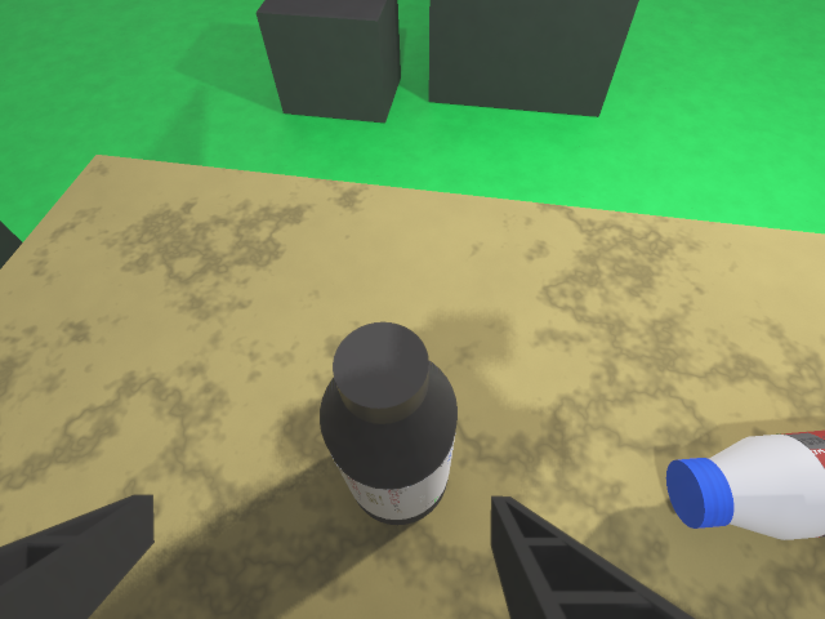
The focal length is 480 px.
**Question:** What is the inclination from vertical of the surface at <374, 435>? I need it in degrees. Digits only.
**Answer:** 28

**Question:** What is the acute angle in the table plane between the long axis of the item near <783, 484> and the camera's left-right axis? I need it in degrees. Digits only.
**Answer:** 4

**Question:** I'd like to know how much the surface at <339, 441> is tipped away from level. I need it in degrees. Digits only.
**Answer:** 62

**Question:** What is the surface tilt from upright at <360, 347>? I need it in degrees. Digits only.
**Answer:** 90

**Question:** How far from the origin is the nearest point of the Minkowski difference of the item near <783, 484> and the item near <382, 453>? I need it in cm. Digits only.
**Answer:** 10.7

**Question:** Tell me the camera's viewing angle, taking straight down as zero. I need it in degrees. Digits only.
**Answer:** 34

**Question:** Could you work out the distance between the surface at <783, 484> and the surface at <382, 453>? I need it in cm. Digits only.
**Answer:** 17.7

